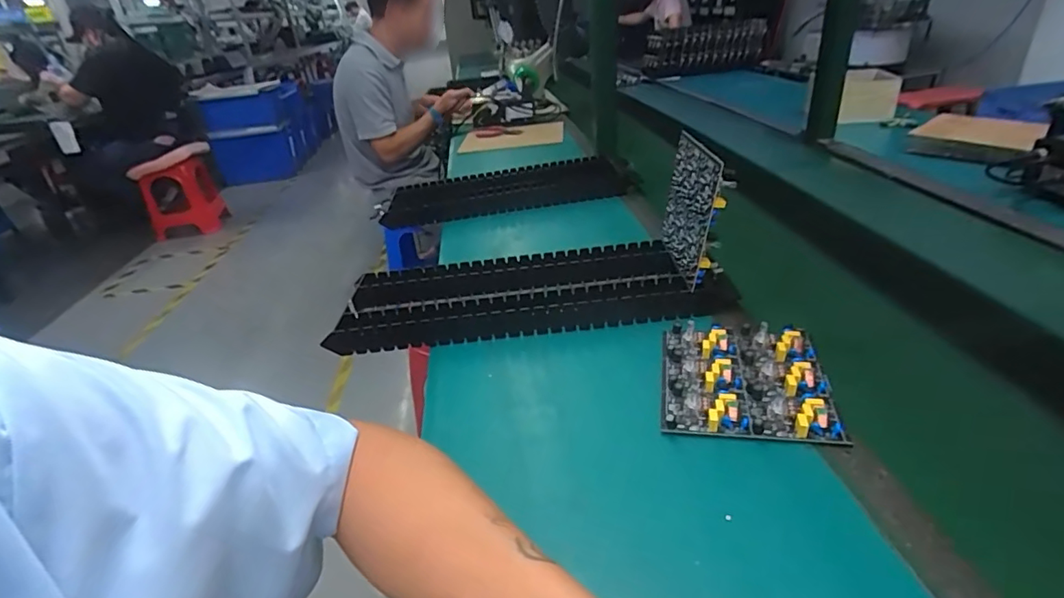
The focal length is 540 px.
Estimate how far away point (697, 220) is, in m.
0.57
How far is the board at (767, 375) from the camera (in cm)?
46.3
